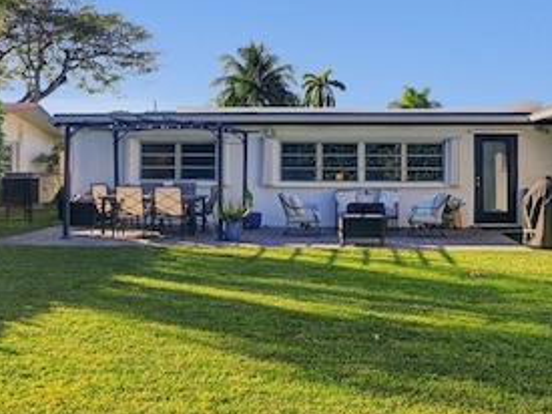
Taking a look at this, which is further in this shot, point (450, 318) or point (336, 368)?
point (450, 318)

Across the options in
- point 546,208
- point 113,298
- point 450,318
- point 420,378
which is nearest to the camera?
point 420,378

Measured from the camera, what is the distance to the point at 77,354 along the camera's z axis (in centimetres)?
492

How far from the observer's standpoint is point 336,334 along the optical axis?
534 cm

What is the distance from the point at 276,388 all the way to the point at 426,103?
34.6 m

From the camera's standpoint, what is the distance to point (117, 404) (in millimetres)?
3934

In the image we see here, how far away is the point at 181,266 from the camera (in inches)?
352

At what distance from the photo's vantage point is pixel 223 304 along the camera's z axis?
257 inches

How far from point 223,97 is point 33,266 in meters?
29.9

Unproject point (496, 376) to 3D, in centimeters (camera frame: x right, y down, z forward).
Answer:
(159, 120, 421)

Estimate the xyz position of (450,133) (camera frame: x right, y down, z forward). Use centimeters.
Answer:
(418, -175, 1363)

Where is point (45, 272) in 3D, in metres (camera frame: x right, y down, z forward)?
(-3.05, 0.84, 8.47)

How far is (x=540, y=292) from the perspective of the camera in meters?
6.84

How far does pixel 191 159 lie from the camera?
49.0 feet

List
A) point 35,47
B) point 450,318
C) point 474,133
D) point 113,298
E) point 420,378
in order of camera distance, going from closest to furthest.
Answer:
1. point 420,378
2. point 450,318
3. point 113,298
4. point 474,133
5. point 35,47

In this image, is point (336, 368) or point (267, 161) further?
point (267, 161)

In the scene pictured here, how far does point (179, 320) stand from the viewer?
5923 millimetres

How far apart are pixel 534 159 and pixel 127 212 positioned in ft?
30.3

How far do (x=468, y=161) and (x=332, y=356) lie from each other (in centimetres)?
1009

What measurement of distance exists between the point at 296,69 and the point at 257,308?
110 ft

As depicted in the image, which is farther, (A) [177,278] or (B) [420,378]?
(A) [177,278]

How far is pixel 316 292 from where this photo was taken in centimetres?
706

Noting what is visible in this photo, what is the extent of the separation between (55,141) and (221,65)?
16.0 metres
